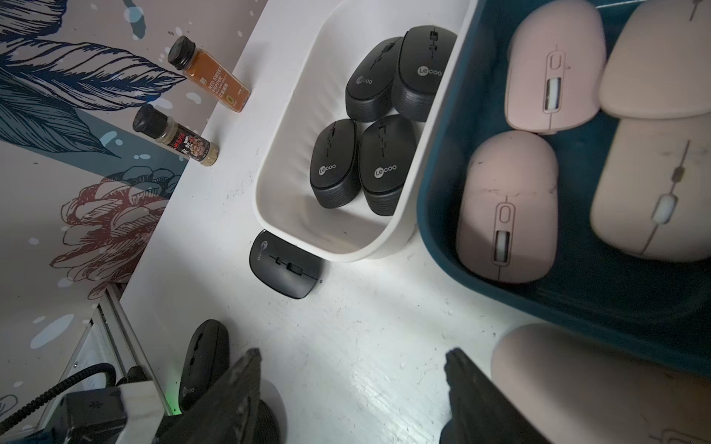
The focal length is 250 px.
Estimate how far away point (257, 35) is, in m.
0.472
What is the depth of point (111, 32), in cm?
39.4
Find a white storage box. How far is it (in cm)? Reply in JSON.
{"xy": [344, 235], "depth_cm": 25.7}
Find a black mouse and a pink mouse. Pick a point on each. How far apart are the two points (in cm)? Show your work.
Black mouse: pixel (428, 42), depth ≈ 22.5 cm
Pink mouse: pixel (507, 232), depth ≈ 16.0 cm
Offset across the image ≈ 16.0 cm
Depth offset = 22.5 − 16.0 = 6.5 cm
Distance = √(offset across the image² + depth offset²) = √(16.0² + 6.5²) = 17.3 cm
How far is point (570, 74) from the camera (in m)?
0.168
